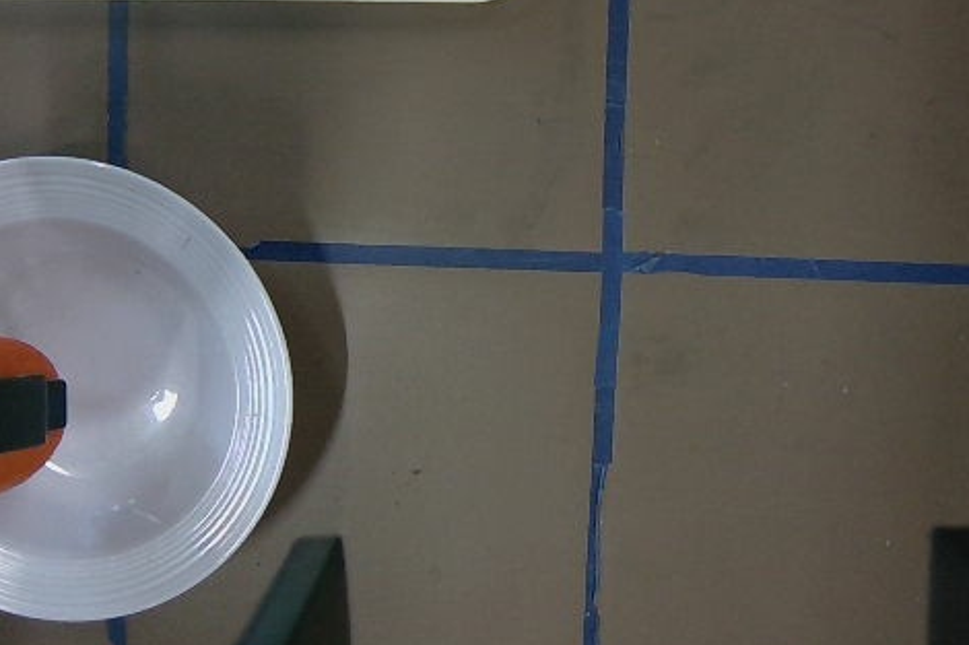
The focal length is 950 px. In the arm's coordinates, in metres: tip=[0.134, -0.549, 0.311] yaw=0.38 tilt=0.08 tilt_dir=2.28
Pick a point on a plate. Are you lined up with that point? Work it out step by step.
Plate: pixel (73, 258)
Spot straight below the gripper: (604, 313)
Offset right in the picture ≈ -0.257 m
Offset up in the picture ≈ 0.033 m
Picture right, in the arm's axes = (cos(yaw), sin(yaw)) = (cos(0.38), sin(0.38)) = (0.929, 0.371)
Picture up, in the arm's axes = (-sin(yaw), cos(yaw)) = (-0.371, 0.929)
Move = offset right × picture right + offset up × picture up = -0.257 × (0.929, 0.371) + 0.033 × (-0.371, 0.929) = (-0.251, -0.065) m
Goal = tip + move = (0.134, -0.549) + (-0.251, -0.065) = (-0.117, -0.614) m
Length of the move = √((-0.251)² + (-0.065)²) = 0.259 m
Lined up (within 0.02 m)? 0.259 ≥ 0.02, so no
